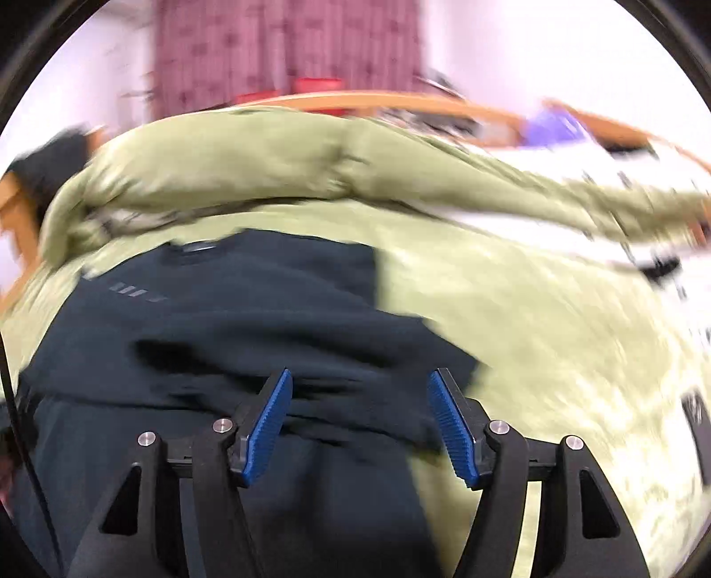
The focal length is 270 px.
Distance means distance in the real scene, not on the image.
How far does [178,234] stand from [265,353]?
44.3 cm

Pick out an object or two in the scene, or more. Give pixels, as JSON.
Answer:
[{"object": "sweatshirt", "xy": [249, 311]}]

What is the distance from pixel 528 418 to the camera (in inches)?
6.79

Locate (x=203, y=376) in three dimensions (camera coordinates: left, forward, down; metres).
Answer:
(0.116, 0.173, 0.054)

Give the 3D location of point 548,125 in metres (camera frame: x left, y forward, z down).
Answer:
(-0.720, 0.704, -0.683)

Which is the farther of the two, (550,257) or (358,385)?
(550,257)

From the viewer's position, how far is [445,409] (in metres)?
0.091

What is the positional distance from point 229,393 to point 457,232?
0.398 metres

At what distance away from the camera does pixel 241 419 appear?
0.078 metres

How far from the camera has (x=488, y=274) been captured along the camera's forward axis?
0.327 m

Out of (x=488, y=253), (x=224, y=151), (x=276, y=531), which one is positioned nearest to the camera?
(x=276, y=531)

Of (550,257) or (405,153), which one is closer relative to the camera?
(550,257)

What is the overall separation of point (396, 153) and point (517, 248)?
0.902ft

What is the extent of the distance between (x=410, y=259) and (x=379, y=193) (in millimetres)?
210

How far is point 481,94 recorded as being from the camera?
131.7 centimetres

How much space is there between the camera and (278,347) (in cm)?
17.1

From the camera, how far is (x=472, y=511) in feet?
0.406

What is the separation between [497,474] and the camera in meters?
0.055
